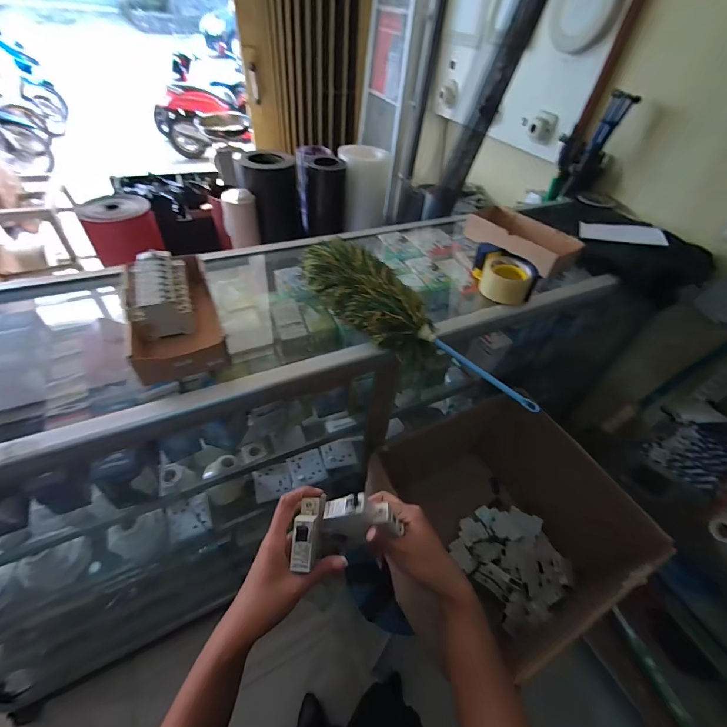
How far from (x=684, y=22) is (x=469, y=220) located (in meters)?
0.821

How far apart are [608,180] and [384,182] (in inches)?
37.50

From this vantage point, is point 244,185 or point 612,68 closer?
point 612,68

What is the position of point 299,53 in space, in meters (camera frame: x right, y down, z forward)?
(-0.395, -1.917, 2.118)

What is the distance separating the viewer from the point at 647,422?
3.717 ft

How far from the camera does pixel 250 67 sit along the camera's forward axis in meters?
1.935

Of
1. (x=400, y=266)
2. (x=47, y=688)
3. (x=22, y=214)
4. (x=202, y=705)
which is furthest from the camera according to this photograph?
(x=22, y=214)

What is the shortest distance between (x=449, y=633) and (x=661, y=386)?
1.201 metres

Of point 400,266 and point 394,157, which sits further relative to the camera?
point 394,157

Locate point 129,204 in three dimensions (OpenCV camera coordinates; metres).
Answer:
(-0.923, -0.628, 1.350)

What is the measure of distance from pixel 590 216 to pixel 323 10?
2.137 metres

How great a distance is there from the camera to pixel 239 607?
30.5 centimetres

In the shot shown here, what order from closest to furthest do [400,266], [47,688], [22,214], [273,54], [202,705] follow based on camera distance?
[202,705] → [400,266] → [47,688] → [22,214] → [273,54]

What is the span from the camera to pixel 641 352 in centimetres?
115.2

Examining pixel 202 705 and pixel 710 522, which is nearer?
pixel 202 705

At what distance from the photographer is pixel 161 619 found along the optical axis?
112.4cm

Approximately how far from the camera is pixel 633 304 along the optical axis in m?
0.995

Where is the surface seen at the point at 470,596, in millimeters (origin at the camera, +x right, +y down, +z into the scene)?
(103, 224, 330)

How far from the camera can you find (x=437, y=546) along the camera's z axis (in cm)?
34.5

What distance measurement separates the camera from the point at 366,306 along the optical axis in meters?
0.541

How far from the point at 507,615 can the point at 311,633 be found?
2.947 feet

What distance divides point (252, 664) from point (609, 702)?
1.229m

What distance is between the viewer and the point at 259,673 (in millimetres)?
1307
